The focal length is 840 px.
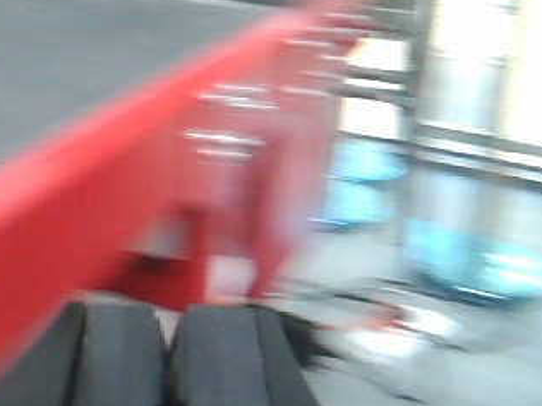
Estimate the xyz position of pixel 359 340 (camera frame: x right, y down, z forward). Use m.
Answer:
(0.176, 0.278, 1.775)

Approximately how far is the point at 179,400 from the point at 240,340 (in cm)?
1.5

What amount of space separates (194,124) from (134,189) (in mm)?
109

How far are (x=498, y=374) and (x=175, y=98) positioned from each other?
4.141ft

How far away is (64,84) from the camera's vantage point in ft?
2.236

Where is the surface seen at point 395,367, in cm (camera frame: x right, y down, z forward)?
(23.9, 32.2, 172.9)

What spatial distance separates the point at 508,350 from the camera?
184.3cm

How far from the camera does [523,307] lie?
2016 mm

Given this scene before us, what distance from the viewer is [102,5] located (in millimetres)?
970

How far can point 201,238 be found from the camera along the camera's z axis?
0.796 metres

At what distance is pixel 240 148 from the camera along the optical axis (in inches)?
30.94

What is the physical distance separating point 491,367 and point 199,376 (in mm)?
1765

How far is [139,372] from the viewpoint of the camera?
9.9 centimetres

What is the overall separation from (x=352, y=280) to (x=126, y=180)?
1.487 metres

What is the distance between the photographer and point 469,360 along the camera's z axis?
179.4 cm

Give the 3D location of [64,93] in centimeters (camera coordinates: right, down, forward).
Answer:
(-16.1, -8.6, 65.0)

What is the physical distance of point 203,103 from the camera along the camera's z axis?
0.724 m

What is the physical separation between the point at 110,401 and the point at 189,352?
1.3cm
